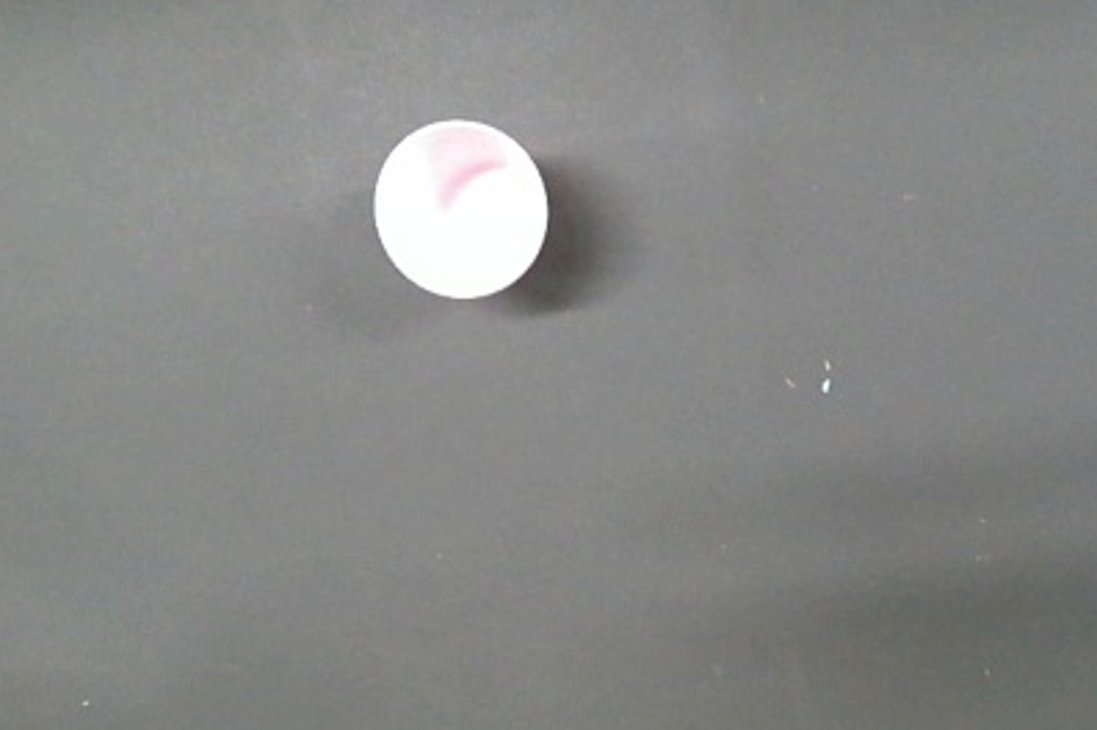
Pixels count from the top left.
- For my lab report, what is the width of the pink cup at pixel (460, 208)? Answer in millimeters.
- About 77 millimeters.
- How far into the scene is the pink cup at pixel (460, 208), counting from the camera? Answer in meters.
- Approximately 0.510 meters.
